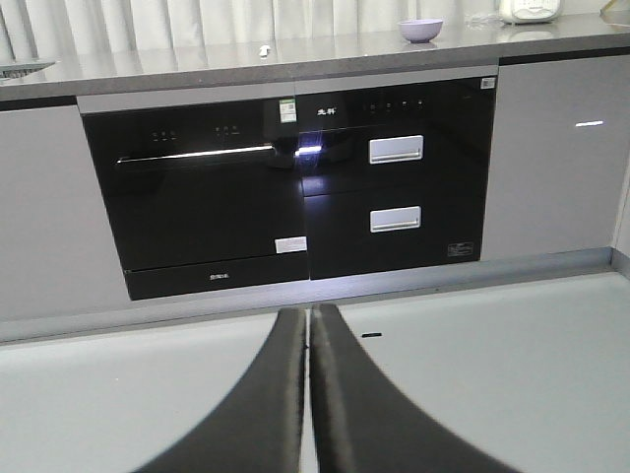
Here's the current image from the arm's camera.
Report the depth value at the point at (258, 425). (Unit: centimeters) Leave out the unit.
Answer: 7
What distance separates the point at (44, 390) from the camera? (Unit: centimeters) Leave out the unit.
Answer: 138
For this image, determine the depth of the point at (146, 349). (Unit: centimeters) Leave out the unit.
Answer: 152
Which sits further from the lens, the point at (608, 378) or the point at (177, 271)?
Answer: point at (177, 271)
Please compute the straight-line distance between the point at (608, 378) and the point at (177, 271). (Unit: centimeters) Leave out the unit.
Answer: 124
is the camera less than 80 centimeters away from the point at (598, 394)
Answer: no
